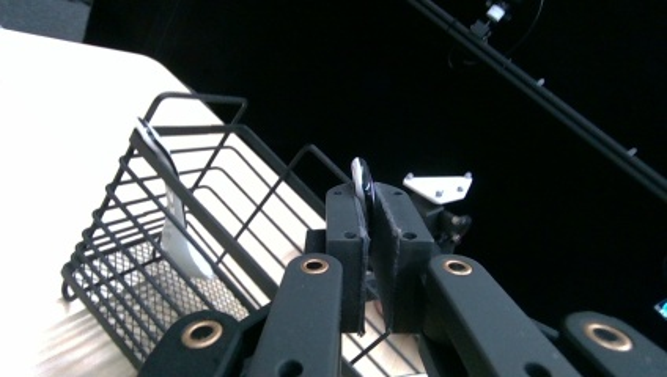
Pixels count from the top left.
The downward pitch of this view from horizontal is 24 degrees.
